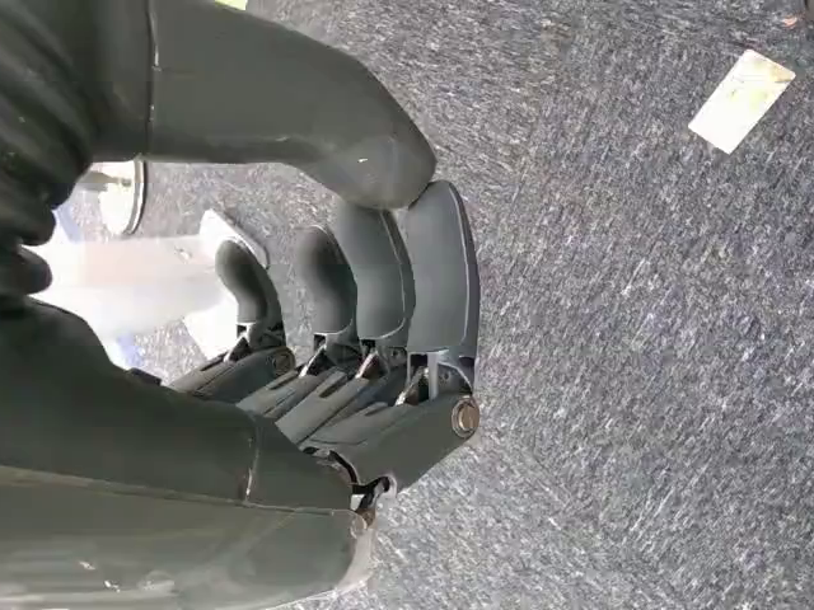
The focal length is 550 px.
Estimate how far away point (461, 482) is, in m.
0.795
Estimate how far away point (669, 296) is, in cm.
59.9
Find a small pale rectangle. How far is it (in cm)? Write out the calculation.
Location: (742, 98)
Opposite edges: (720, 84), (762, 116)
Apparent span = sqrt((762 - 720)^2 + (116 - 84)^2) = 53 px
Real span ≈ 5.4 cm
Depth = focal length * real span / apparent span = 550 * 5.4 / 53 = 56.0 cm
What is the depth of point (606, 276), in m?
0.646
